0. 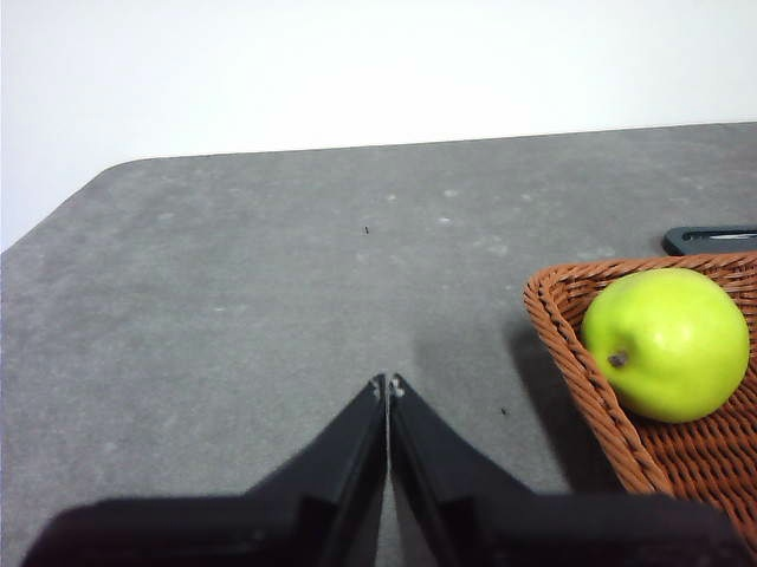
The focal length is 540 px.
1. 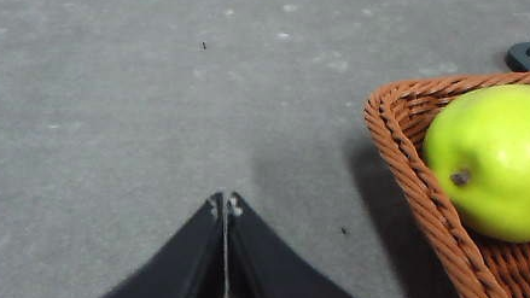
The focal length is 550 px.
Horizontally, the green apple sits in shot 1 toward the right.
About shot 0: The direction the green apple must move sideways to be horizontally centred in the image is left.
